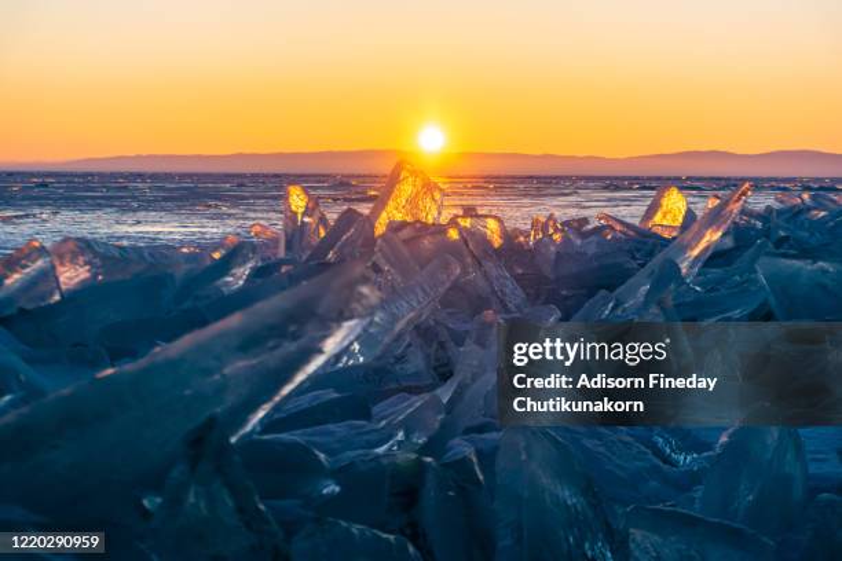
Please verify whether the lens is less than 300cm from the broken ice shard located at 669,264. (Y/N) N
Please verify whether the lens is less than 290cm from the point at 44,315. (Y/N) N
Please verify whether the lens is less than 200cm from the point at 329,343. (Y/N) N
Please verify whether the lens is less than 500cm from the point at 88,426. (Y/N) Y
